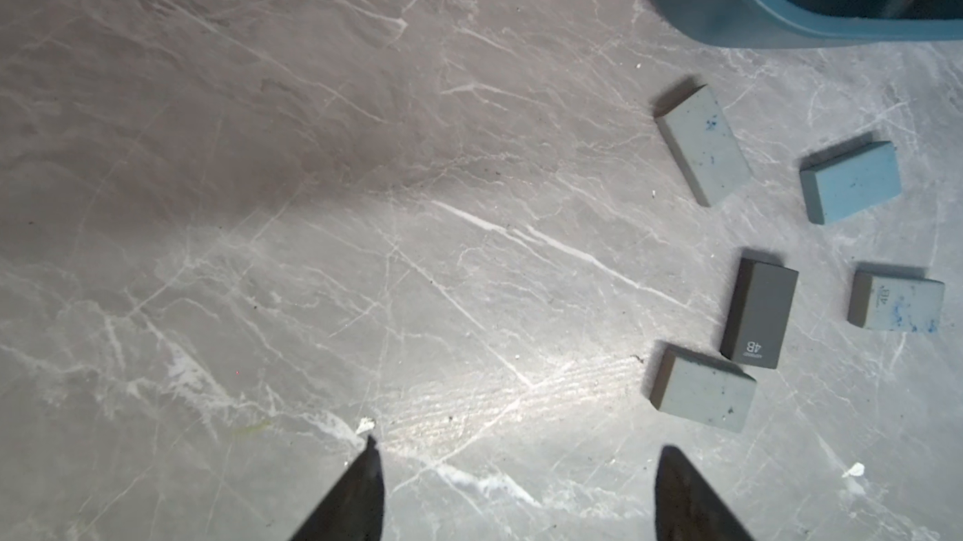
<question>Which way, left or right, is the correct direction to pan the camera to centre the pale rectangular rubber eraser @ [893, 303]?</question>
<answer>right</answer>
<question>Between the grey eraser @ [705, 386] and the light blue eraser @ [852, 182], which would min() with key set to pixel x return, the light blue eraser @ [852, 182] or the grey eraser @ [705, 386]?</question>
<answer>the grey eraser</answer>
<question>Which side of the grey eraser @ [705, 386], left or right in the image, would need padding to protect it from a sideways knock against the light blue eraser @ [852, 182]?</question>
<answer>right</answer>
